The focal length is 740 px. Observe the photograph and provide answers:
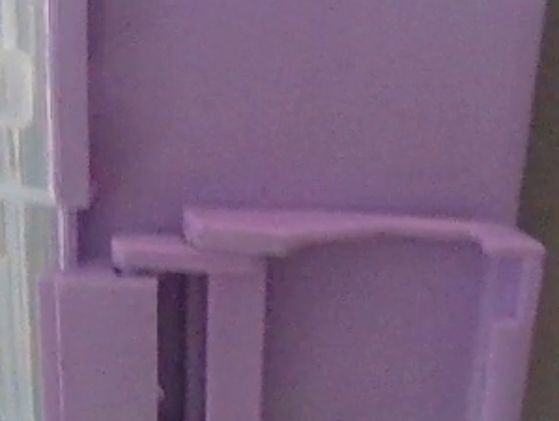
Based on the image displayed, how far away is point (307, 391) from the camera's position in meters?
0.086

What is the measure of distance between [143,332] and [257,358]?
0.013 m

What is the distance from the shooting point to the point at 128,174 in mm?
82

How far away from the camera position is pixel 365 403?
87 millimetres

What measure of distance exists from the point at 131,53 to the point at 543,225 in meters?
0.109

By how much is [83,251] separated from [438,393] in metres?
0.045

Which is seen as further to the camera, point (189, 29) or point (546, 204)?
point (546, 204)

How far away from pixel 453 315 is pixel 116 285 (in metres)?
0.038

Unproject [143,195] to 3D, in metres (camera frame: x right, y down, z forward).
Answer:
(-0.015, -0.002, 0.082)

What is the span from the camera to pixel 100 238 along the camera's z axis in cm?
8.3

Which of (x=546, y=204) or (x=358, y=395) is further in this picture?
(x=546, y=204)

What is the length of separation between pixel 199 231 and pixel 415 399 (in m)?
0.033

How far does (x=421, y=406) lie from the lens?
0.087m

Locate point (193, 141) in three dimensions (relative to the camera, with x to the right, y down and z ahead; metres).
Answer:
(-0.009, -0.008, 0.081)

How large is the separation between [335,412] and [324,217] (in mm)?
24

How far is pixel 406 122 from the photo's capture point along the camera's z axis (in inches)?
3.26

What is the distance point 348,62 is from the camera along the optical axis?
3.19 inches

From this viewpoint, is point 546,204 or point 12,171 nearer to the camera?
point 12,171

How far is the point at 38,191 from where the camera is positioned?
0.274ft

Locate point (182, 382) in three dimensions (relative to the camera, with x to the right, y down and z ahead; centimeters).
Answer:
(-1.1, 2.0, 8.7)

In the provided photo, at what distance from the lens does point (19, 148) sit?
0.278 feet
